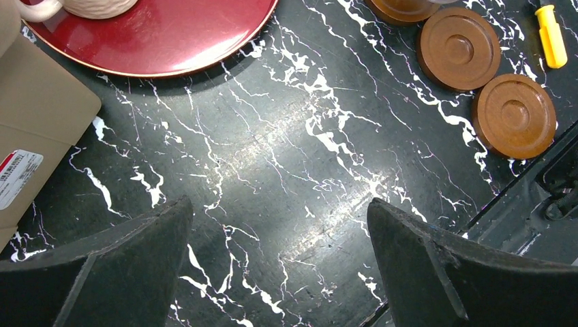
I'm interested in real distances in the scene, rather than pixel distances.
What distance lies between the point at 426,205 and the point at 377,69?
6.85 inches

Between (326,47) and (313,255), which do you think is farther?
(326,47)

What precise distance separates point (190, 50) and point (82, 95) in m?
0.12

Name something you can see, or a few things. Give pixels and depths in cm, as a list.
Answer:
- tan toolbox [34,116]: 22.7 cm
- red tray [157,41]: 32.6 cm

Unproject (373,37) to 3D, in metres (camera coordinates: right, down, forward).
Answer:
(0.112, -0.161, 0.364)

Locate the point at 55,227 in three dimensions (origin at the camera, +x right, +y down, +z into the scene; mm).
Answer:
(-231, 62, 295)

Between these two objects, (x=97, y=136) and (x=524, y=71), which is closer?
(x=97, y=136)

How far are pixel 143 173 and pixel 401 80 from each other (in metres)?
0.32

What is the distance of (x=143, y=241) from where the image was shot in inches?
3.87

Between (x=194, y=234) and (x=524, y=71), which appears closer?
(x=194, y=234)

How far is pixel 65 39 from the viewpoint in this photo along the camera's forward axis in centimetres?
31.3

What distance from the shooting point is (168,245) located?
0.12m

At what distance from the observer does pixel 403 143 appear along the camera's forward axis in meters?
0.35

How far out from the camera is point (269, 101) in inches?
13.30

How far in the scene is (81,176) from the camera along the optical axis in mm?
303

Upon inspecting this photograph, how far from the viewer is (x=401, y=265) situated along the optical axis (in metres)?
0.11

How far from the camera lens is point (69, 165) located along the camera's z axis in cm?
30.3

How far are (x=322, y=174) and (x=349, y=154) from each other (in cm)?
4.0
